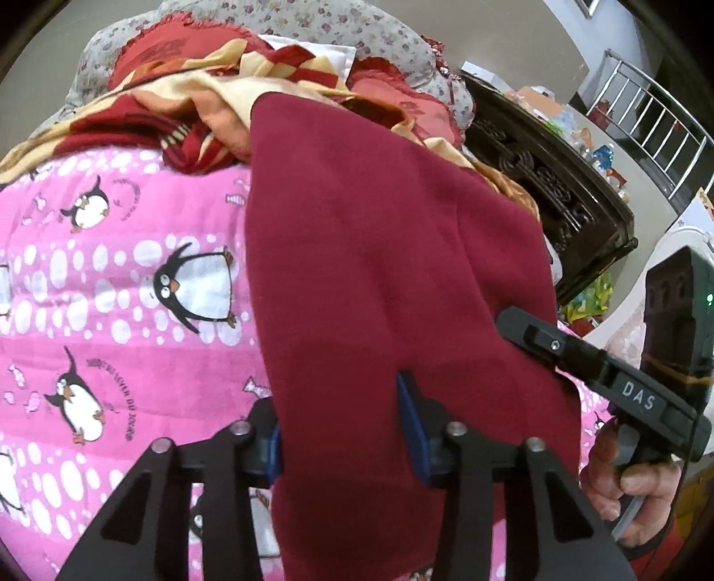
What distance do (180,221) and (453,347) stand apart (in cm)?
17.3

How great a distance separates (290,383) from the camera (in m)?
0.09

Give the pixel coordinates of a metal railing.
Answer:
[659,134]

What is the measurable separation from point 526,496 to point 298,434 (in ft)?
0.24

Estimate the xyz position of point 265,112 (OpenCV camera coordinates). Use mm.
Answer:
(-46, -110, 124)

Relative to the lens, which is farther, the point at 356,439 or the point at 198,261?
the point at 198,261

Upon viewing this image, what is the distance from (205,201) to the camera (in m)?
0.15

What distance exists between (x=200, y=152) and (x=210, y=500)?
211mm

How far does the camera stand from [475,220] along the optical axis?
15.2 centimetres

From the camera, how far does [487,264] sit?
149 millimetres

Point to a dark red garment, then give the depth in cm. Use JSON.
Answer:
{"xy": [384, 268], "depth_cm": 12.4}

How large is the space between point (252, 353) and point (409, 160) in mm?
145

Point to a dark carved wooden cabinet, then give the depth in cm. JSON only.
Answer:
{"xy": [550, 191], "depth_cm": 73.0}

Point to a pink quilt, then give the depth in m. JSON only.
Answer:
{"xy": [111, 291], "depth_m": 0.121}

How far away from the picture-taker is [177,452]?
0.06 meters

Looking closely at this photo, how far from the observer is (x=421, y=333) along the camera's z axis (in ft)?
0.40

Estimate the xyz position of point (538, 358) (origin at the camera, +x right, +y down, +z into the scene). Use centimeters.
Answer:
(12.2, 3.3, 13.9)

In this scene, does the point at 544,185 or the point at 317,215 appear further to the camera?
the point at 544,185

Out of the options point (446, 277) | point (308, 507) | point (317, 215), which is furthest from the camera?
point (446, 277)

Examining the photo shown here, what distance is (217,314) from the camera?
14.5cm

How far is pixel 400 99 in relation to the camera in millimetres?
601
